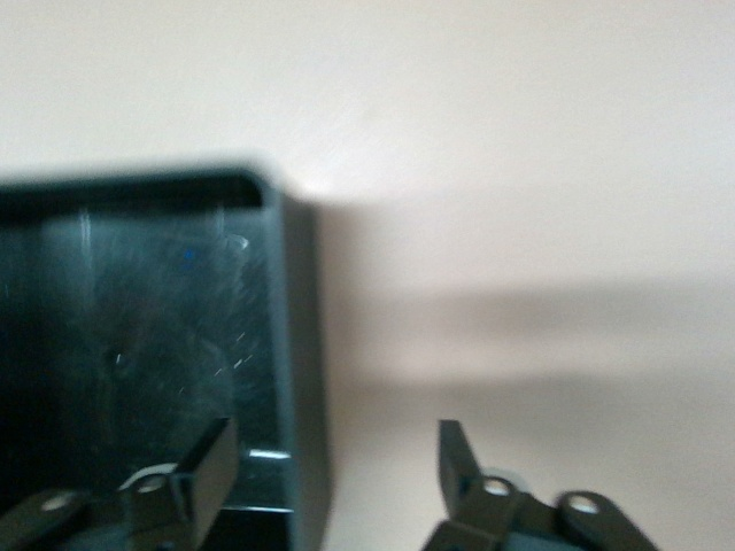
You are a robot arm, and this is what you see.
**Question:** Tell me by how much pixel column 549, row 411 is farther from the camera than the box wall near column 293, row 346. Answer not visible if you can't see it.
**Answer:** 5.5cm

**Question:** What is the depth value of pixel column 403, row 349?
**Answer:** 28.2cm

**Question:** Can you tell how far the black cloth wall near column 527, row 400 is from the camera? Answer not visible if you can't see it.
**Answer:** not visible

